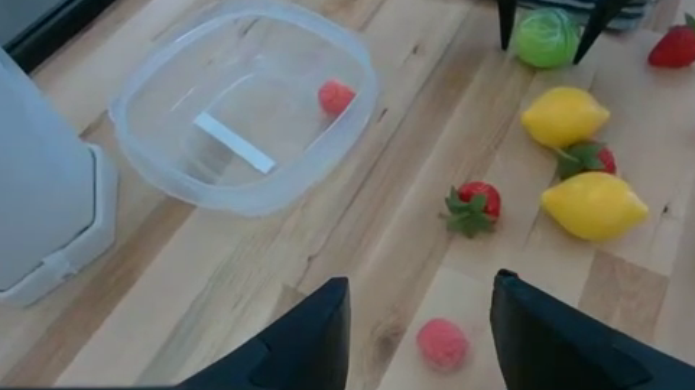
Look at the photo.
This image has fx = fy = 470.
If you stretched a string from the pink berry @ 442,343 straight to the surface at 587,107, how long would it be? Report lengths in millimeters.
Looks like 190 mm.
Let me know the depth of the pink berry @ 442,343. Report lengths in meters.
About 0.258 m.
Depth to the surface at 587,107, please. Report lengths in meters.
It's about 0.314 m away.
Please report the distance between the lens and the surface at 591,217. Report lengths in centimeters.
The camera is 27.8 cm from the surface at 591,217.
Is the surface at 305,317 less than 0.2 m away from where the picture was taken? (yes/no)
yes
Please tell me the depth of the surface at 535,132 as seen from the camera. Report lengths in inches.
The camera is 12.9 in from the surface at 535,132.
